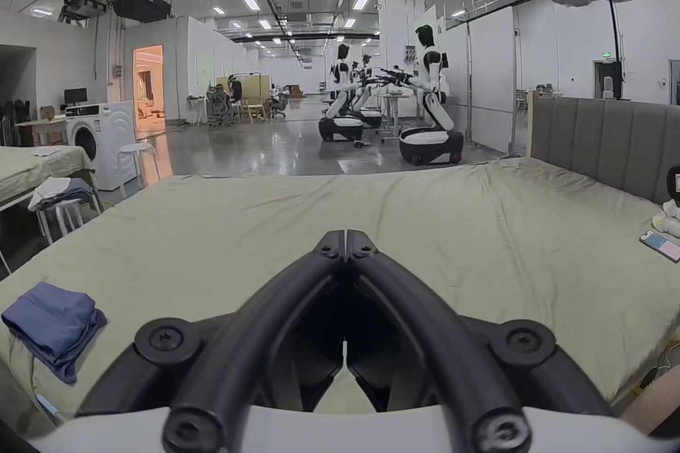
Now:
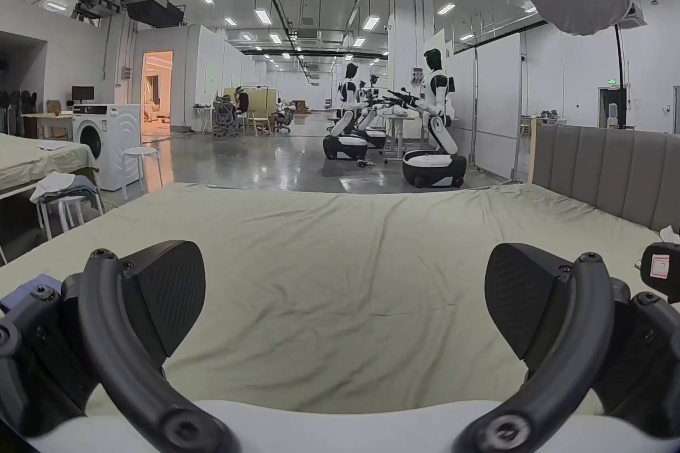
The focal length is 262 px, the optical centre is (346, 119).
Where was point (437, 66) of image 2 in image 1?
[429, 43]
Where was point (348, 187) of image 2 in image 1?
[346, 168]
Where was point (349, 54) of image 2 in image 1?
[340, 35]
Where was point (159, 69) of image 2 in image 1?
[150, 64]
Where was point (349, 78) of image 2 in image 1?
[341, 59]
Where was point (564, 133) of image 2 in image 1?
[561, 104]
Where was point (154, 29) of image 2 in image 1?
[142, 24]
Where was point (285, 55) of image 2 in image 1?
[276, 41]
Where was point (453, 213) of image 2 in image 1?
[452, 190]
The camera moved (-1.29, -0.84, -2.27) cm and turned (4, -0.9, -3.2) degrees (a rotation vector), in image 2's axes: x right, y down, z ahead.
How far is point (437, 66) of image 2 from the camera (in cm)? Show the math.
Match in image 1: (429, 43)
Lens distortion: small
Corrected for the turn = (429, 43) rotated by (-4, 0.9, 3.2) degrees = (436, 67)
Disparity in x = 436 − 437 = -1 px, too small to triangulate
Depth ≈ 285.3 cm
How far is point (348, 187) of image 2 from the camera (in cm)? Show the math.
Match in image 1: (346, 168)
Lens distortion: small
Corrected for the turn = (346, 168) rotated by (-4, 0.9, 3.2) degrees = (347, 187)
Disparity in x = 347 − 348 = -1 px, too small to triangulate
Depth ≈ 286.5 cm
